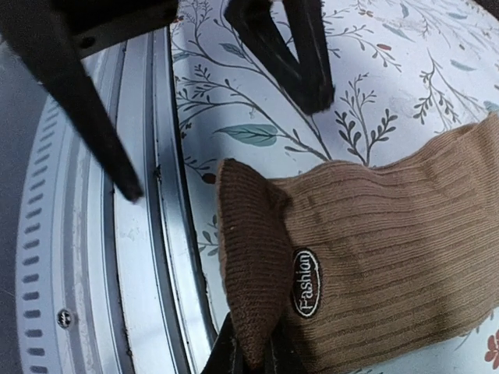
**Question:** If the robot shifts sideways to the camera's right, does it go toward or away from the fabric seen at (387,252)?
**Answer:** Toward.

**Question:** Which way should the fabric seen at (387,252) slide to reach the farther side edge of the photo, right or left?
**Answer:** Left.

